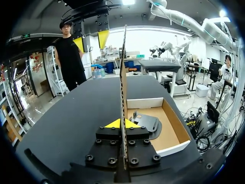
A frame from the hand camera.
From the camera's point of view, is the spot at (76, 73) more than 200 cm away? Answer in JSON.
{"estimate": false}

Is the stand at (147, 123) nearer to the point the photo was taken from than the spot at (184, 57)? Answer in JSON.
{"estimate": true}

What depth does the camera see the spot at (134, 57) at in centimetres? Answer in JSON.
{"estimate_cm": 432.6}

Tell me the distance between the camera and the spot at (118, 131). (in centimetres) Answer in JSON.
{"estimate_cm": 7.8}

